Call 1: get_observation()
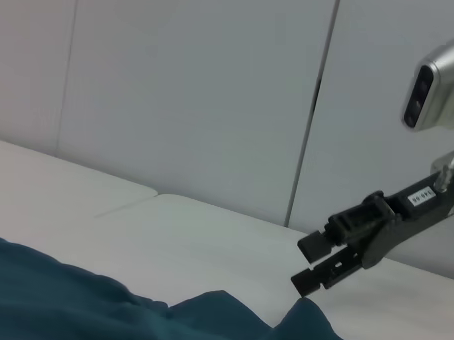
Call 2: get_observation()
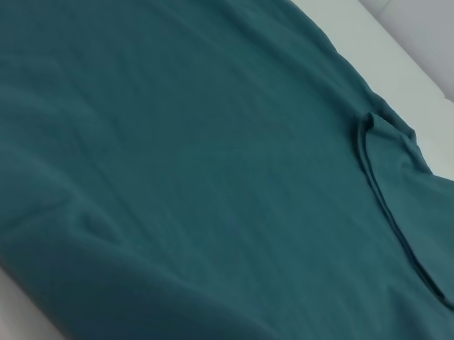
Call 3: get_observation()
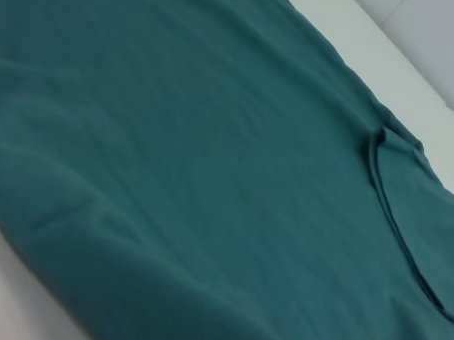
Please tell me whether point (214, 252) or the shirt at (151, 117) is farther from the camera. For point (214, 252) versus the shirt at (151, 117), the deeper object is the shirt at (151, 117).
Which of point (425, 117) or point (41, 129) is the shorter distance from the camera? Between point (41, 129) and point (425, 117), the nearer to the camera turns out to be point (41, 129).
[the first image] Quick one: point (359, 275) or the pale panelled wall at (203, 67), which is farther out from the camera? Of the pale panelled wall at (203, 67) and point (359, 275), the more distant from the viewpoint is the pale panelled wall at (203, 67).
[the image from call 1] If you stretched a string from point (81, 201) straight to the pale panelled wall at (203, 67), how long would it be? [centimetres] The 3D distance between point (81, 201) and the pale panelled wall at (203, 67) comes to 26.1 centimeters.
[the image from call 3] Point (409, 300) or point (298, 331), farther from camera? Between point (298, 331) and point (409, 300), the one that lies farther from the camera is point (409, 300).
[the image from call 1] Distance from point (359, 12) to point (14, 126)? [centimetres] Straight-line distance, point (14, 126) to point (359, 12): 57.5 centimeters.
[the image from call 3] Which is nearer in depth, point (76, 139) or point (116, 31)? Of point (76, 139) and point (116, 31), the camera is closer to point (76, 139).
